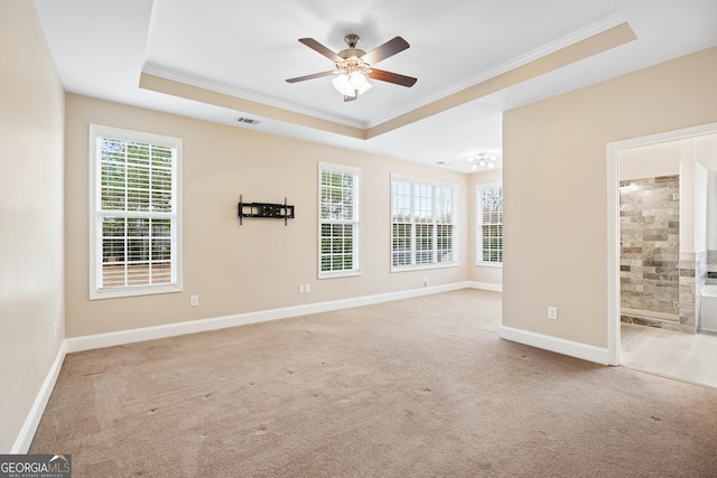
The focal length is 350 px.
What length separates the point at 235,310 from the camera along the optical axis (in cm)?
476

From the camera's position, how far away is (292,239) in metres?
5.32

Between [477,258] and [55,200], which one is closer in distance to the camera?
[55,200]

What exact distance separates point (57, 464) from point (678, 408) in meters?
3.98

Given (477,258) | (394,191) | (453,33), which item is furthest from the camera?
(477,258)

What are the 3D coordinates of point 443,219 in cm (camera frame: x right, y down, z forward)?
(191, -43, 783)

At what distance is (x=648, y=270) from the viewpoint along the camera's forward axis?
4.99 m

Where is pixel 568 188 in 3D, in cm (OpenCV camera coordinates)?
(219, -53, 361)

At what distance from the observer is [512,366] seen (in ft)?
10.8

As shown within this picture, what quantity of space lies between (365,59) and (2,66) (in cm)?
228

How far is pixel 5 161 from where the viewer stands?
176 cm

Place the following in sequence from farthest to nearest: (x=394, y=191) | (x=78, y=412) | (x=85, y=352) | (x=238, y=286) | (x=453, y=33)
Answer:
(x=394, y=191), (x=238, y=286), (x=85, y=352), (x=453, y=33), (x=78, y=412)

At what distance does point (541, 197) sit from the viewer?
151 inches

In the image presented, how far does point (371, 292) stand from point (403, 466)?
4.42 meters

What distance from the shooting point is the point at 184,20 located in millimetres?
2811

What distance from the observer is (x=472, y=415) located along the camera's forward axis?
239 cm

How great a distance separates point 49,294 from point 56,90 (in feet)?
6.07

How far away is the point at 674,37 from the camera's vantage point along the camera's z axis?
2.63 metres

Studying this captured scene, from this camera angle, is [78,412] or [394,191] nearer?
[78,412]

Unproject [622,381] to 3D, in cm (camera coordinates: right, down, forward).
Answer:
(225, 121, 296)

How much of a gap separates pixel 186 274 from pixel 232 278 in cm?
58

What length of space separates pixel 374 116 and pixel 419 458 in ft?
14.4

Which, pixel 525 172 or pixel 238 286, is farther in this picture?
pixel 238 286
